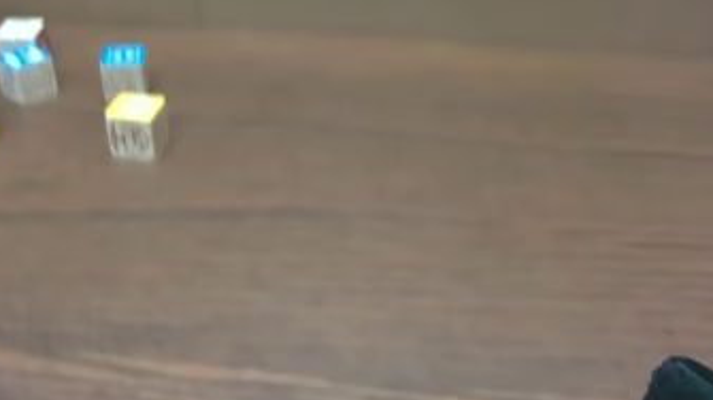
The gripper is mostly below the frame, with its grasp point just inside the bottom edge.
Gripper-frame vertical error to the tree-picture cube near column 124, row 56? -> down by 8.0cm
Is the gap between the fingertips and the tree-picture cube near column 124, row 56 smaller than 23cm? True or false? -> false
